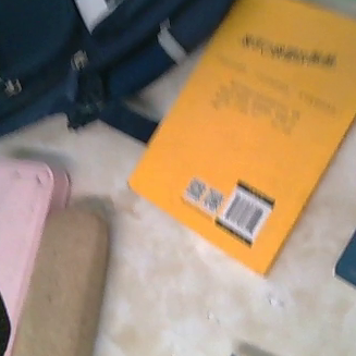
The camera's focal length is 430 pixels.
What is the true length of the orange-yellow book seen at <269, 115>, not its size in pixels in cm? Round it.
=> 21
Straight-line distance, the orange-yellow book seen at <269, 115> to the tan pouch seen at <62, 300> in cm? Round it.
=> 22
